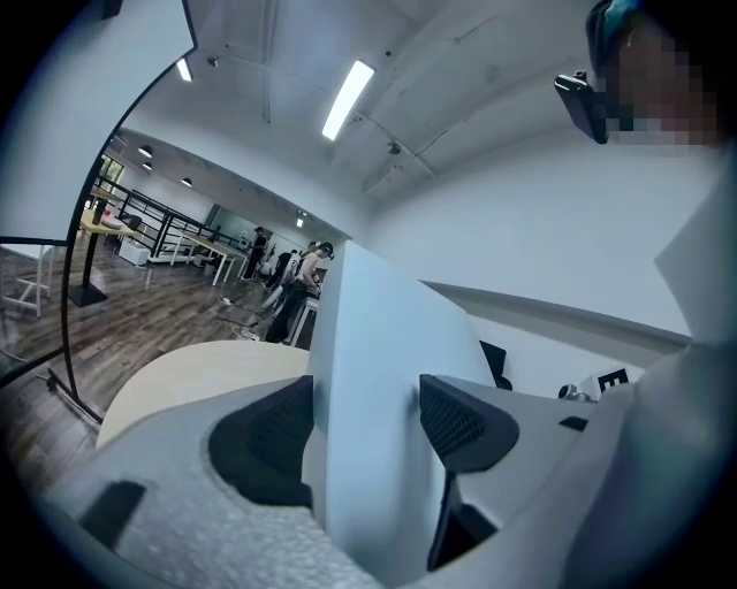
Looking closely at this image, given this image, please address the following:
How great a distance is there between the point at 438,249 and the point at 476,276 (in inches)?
21.17

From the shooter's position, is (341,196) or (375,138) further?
(341,196)

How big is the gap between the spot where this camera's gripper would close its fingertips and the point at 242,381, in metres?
0.52

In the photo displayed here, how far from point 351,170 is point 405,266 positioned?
2.56 metres

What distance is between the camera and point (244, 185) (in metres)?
4.03

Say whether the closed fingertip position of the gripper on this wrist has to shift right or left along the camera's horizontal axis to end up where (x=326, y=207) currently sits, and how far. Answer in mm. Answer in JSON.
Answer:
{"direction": "left", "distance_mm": 769}

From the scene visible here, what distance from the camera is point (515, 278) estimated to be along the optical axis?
0.87 metres

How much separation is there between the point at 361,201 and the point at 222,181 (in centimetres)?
429.1

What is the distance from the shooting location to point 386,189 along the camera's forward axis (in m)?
2.95

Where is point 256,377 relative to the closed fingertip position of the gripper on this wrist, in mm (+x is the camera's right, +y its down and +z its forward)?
(-350, 220, 349)

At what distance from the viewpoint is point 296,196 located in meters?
2.88

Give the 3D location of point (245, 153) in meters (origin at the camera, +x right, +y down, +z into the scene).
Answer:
(-2.201, -2.525, 2.313)

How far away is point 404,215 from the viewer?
2373 millimetres

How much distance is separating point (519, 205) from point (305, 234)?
201.87 inches

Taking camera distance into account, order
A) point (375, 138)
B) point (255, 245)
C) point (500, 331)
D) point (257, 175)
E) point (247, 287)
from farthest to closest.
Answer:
point (255, 245) > point (247, 287) > point (257, 175) > point (375, 138) > point (500, 331)

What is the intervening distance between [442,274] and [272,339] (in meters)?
2.23

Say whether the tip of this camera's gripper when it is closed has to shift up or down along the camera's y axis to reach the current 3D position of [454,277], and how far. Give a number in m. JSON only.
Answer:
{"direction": "up", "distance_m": 0.155}

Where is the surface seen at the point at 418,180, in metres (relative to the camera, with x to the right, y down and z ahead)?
(0.813, -1.711, 2.361)

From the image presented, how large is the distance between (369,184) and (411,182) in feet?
3.30

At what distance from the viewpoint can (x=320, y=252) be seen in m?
2.30

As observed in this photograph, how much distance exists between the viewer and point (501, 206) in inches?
43.37

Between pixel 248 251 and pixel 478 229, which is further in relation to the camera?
pixel 248 251

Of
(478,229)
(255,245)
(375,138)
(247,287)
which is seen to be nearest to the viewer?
(478,229)

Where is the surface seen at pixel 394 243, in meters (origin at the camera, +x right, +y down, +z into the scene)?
(0.387, -0.644, 2.298)

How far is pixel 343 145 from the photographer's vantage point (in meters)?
2.43

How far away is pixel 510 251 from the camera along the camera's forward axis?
0.95 metres

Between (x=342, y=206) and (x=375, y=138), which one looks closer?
(x=375, y=138)
